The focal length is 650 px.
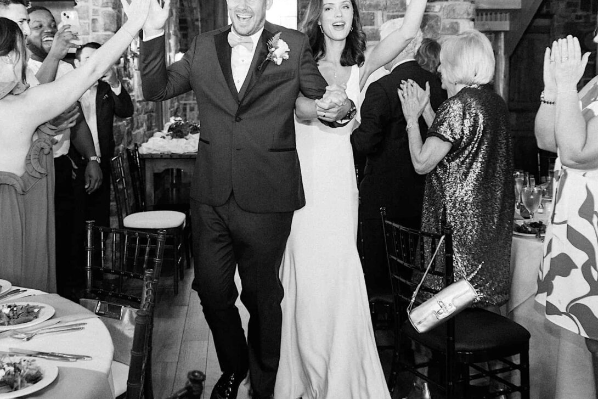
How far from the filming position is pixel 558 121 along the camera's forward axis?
2040 mm

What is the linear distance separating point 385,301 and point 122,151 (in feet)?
10.0

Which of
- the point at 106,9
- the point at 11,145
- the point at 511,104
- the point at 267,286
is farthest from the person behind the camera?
the point at 511,104

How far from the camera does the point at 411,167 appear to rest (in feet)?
10.7

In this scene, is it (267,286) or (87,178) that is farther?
(87,178)

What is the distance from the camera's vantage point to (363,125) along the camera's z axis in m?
3.03

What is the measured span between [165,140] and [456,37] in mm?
3782

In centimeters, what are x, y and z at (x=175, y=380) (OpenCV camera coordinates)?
(-58, 84, 307)

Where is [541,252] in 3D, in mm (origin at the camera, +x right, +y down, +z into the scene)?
(961, 208, 2678)

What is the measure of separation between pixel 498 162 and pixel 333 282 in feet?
2.60

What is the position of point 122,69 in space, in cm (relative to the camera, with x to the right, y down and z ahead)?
(-148, -109, 534)

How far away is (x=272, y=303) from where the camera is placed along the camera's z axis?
2.53m

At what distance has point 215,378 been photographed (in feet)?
10.2

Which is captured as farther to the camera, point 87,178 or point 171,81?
point 87,178

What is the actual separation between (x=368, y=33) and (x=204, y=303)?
305 centimetres

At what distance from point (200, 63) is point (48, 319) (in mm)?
1156

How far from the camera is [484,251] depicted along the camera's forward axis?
258 cm

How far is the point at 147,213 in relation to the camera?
15.2 feet

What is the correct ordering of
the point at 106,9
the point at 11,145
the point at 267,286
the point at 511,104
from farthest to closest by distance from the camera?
1. the point at 511,104
2. the point at 106,9
3. the point at 267,286
4. the point at 11,145

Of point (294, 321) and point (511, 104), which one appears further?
point (511, 104)

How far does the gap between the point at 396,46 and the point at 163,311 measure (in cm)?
224

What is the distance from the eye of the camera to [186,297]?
439 centimetres

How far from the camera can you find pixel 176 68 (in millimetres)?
2406
